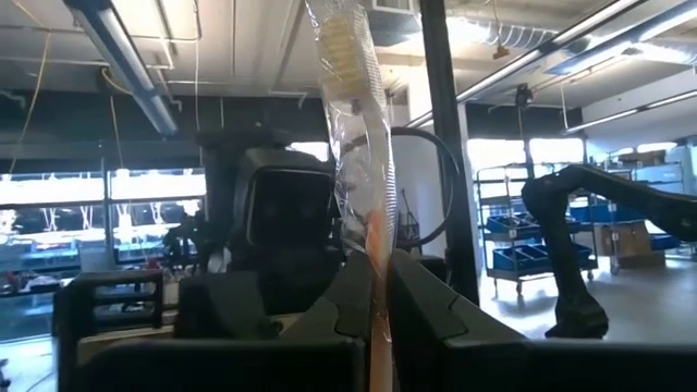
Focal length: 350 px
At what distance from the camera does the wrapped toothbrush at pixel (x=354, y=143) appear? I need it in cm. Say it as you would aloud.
Eleven centimetres.
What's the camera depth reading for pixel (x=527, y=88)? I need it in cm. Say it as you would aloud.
Four hundred ninety-two centimetres.
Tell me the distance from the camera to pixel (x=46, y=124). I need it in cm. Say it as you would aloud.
Three hundred fifty-nine centimetres.
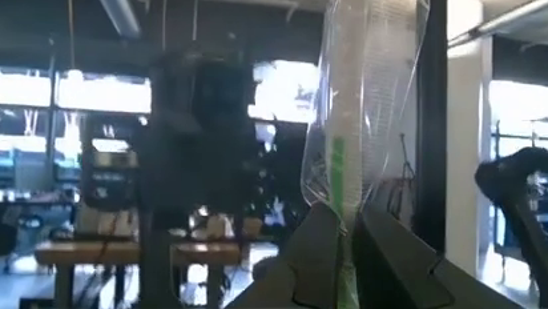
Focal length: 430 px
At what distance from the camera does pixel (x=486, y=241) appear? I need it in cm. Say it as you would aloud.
Four hundred forty-four centimetres.
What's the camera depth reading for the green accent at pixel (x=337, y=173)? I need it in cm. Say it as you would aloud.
Ten centimetres.
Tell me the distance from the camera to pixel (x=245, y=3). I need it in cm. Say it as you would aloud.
Four hundred fifty centimetres.
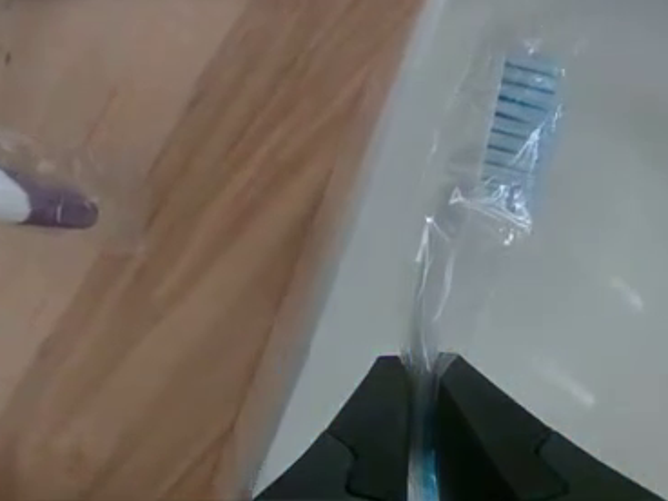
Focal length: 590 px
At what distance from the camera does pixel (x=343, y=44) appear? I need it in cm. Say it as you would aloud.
Thirteen centimetres.
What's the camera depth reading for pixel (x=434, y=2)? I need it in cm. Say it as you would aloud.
Thirteen centimetres.
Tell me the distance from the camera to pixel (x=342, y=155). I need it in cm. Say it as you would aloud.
Fourteen centimetres.
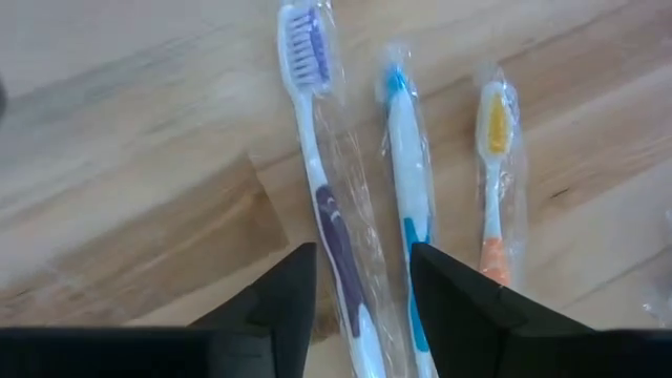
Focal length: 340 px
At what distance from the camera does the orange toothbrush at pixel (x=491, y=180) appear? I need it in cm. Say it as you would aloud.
Fifteen centimetres.
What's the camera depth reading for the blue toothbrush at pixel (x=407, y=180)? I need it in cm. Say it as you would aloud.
Fourteen centimetres.
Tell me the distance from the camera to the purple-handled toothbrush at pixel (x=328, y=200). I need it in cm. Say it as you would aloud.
Fourteen centimetres.
